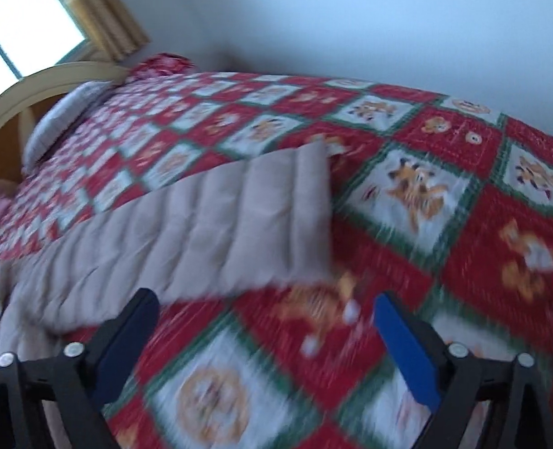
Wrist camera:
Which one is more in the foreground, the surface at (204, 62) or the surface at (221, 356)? the surface at (221, 356)
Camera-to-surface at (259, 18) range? 1.101 metres
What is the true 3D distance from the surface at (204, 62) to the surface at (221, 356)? 1.845 metres
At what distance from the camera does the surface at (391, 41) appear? 0.787 metres
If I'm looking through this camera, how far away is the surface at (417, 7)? 0.592 metres
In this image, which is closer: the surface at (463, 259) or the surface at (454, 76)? the surface at (463, 259)
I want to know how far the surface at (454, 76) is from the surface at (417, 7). 0.271 metres
